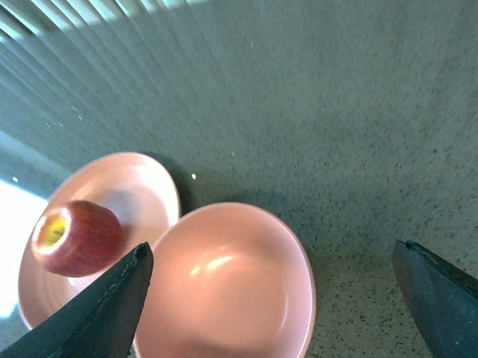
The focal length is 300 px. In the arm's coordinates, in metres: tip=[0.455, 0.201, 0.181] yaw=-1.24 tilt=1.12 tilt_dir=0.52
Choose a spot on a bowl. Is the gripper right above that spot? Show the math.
Bowl: pixel (302, 261)
Where the gripper would land: (312, 301)
Offset right in the image ≈ -0.003 m
Offset up in the image ≈ 0.025 m
Image right, in the arm's axes = (cos(yaw), sin(yaw)) = (cos(-1.24), sin(-1.24)) = (0.325, -0.946)
Image up, in the arm's axes = (-sin(yaw), cos(yaw)) = (0.946, 0.325)
Move = offset right × image right + offset up × image up = -0.003 × (0.325, -0.946) + 0.025 × (0.946, 0.325) = (0.023, 0.011) m
Target = tip + move = (0.455, 0.201) + (0.023, 0.011) = (0.478, 0.212) m
Distance to move = √(0.023² + 0.011²) = 0.025 m
Lined up (within 0.02 m)? 0.025 ≥ 0.02, so no
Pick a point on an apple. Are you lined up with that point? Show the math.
Apple: pixel (78, 239)
Where the gripper would land: (312, 301)
Offset right in the image ≈ -0.198 m
Offset up in the image ≈ 0.063 m
Image right, in the arm's axes = (cos(yaw), sin(yaw)) = (cos(-1.24), sin(-1.24)) = (0.325, -0.946)
Image up, in the arm's axes = (-sin(yaw), cos(yaw)) = (0.946, 0.325)
Move = offset right × image right + offset up × image up = -0.198 × (0.325, -0.946) + 0.063 × (0.946, 0.325) = (-0.005, 0.208) m
Target = tip + move = (0.455, 0.201) + (-0.005, 0.208) = (0.450, 0.409) m
Distance to move = √((-0.005)² + 0.208²) = 0.208 m
Lined up (within 0.02 m)? 0.208 ≥ 0.02, so no
